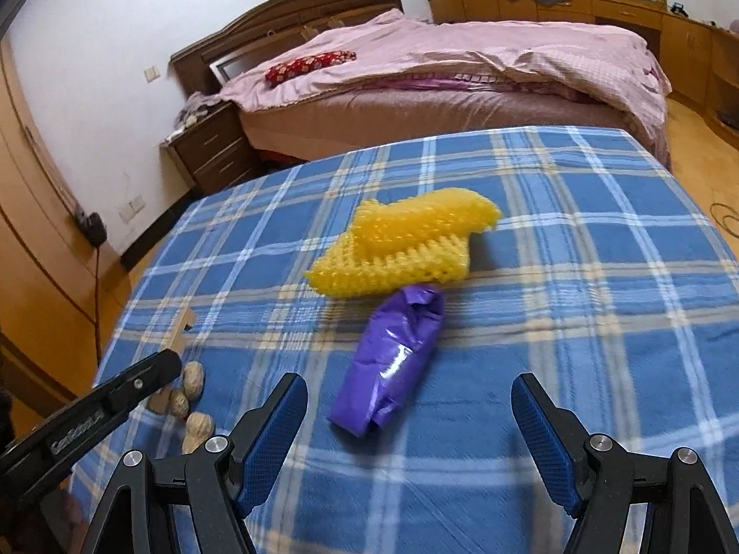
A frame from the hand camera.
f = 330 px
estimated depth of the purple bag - 139 mm
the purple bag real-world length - 72 mm
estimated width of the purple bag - 31 mm
